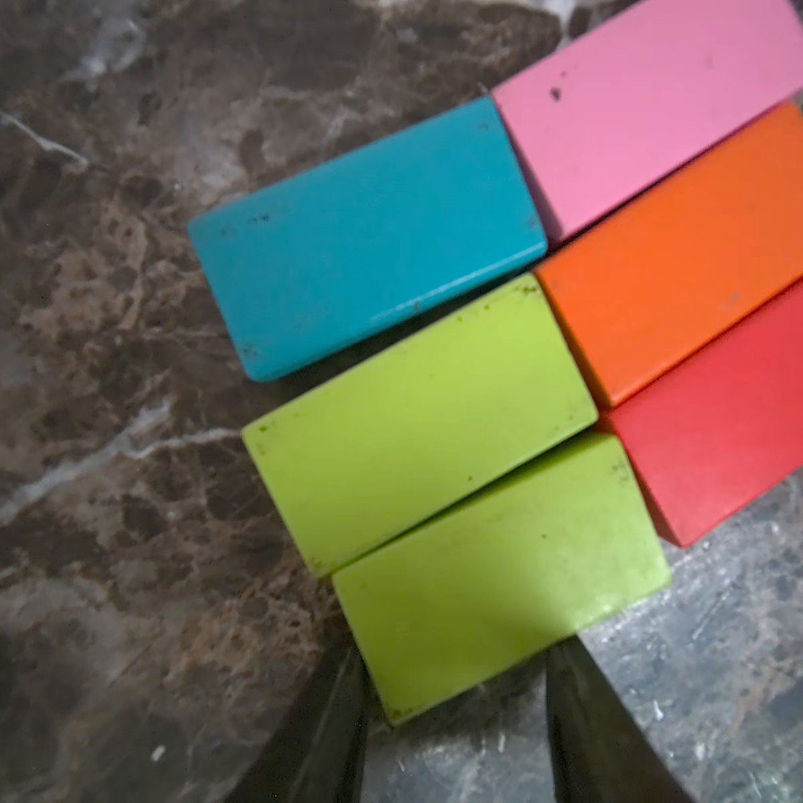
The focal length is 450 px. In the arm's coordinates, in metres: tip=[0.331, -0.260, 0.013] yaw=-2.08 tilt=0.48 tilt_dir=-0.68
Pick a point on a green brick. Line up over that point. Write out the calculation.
Green brick: at (431, 419)
Spot straight below the gripper: (455, 654)
Gap right in the image ~ -0.005 m
Gap up in the image ~ 0.048 m
Image right, in the arm's axes = (cos(yaw), sin(yaw)) = (cos(-2.08), sin(-2.08)) = (-0.487, -0.873)
Image up, in the arm's axes = (-sin(yaw), cos(yaw)) = (0.873, -0.487)
Move = gap right * image right + gap up * image up = -0.005 * (-0.487, -0.873) + 0.048 * (0.873, -0.487) = (0.044, -0.019) m
Goal = tip + move = (0.331, -0.260) + (0.044, -0.019) = (0.375, -0.279) m
Length of the move = sqrt(0.044**2 + (-0.019)**2) = 0.048 m
Already lined up (within 0.02 m)? 0.048 >= 0.02, so no
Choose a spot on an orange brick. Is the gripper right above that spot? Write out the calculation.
Orange brick: at (748, 219)
Spot straight below the gripper: (455, 654)
Gap right in the image ~ 0.057 m
Gap up in the image ~ 0.083 m
Image right, in the arm's axes = (cos(yaw), sin(yaw)) = (cos(-2.08), sin(-2.08)) = (-0.487, -0.873)
Image up, in the arm's axes = (-sin(yaw), cos(yaw)) = (0.873, -0.487)
Move = gap right * image right + gap up * image up = 0.057 * (-0.487, -0.873) + 0.083 * (0.873, -0.487) = (0.045, -0.090) m
Goal = tip + move = (0.331, -0.260) + (0.045, -0.090) = (0.376, -0.350) m
Length of the move = sqrt(0.045**2 + (-0.090)**2) = 0.101 m
Lined up (within 0.02 m)? 0.101 >= 0.02, so no
